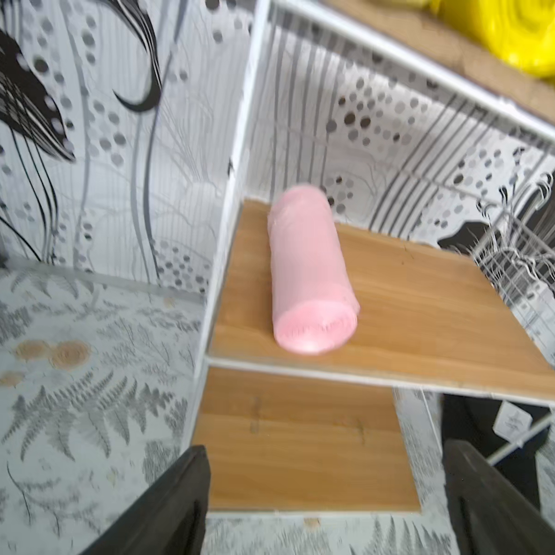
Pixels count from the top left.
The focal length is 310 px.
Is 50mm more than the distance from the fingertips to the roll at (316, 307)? No.
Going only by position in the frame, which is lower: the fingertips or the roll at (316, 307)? The fingertips.
